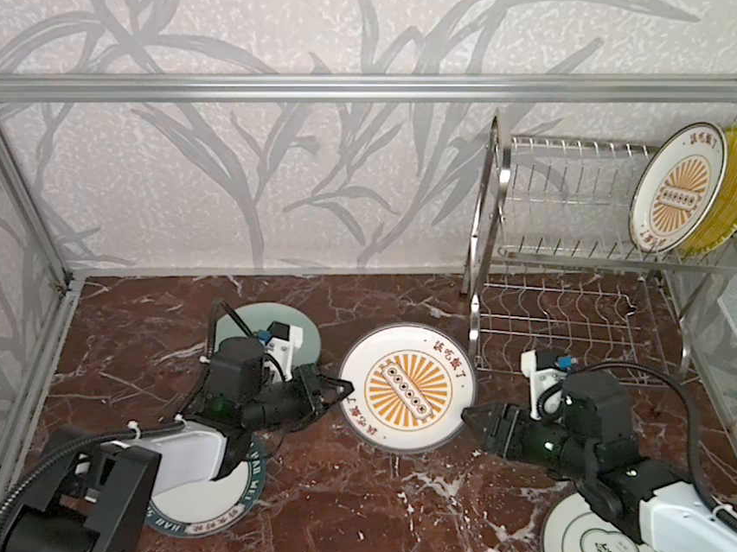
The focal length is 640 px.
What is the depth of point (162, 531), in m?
0.897
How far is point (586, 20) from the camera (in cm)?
91.5
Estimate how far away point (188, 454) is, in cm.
64.1
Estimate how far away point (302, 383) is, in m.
0.830
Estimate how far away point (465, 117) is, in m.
1.038
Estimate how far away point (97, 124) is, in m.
1.034
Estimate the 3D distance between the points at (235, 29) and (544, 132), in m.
0.520
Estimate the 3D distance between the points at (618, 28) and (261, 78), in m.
0.529
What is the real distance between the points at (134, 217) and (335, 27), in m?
0.511
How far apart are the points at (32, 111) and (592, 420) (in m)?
0.939
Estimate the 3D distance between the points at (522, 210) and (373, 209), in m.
0.277
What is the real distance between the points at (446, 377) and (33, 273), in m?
0.800
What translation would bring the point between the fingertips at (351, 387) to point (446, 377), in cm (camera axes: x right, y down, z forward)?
13.7, -1.4, 0.0
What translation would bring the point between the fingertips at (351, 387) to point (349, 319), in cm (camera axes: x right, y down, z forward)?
0.1, -10.3, 25.6
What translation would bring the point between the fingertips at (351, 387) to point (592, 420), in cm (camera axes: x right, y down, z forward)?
24.8, 1.2, -24.9
